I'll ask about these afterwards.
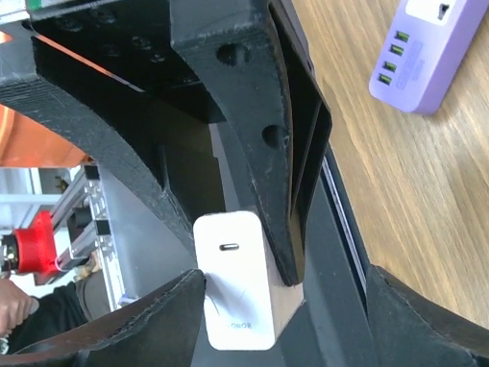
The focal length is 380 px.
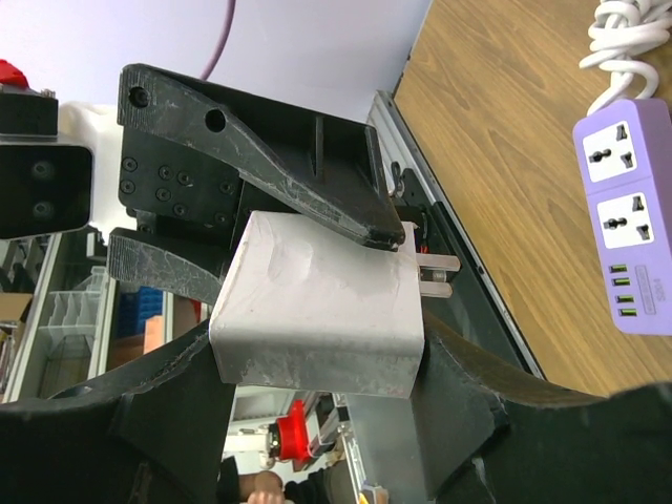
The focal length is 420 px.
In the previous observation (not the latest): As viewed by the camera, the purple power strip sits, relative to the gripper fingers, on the right.
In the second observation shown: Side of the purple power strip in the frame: right.
